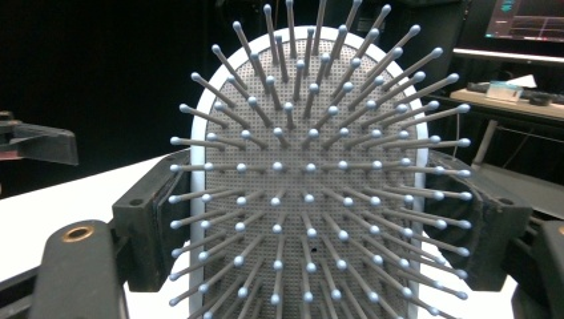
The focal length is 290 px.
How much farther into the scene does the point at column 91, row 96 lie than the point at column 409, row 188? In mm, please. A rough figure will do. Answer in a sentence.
The point at column 91, row 96 is farther by 925mm.

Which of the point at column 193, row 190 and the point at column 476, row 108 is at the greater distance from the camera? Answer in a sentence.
I'd go with the point at column 476, row 108.

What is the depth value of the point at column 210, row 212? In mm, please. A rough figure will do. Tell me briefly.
Looks like 86mm.

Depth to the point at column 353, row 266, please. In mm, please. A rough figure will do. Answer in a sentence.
I'd estimate 87mm.

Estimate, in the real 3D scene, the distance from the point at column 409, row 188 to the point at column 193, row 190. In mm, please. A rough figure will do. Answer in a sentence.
The distance is about 63mm.

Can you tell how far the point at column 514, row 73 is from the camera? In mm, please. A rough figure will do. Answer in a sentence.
The camera is 1301mm from the point at column 514, row 73.

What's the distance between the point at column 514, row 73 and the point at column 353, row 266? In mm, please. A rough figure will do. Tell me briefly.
Best guess: 1650mm.

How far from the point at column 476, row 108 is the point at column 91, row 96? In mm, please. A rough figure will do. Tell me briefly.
Best guess: 1314mm.

